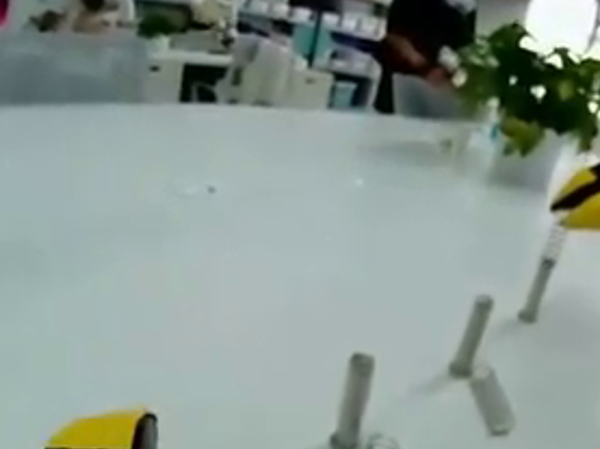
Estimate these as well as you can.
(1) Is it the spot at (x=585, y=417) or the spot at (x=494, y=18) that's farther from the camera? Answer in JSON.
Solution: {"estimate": "spot at (x=494, y=18)"}
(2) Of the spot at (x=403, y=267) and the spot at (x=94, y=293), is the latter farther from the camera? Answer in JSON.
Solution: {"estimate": false}
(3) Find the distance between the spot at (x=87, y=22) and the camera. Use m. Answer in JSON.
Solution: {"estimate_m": 2.040}
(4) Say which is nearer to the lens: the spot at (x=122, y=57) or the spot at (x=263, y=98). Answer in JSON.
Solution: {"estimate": "spot at (x=122, y=57)"}
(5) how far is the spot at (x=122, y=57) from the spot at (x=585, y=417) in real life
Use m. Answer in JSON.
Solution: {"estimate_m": 1.168}
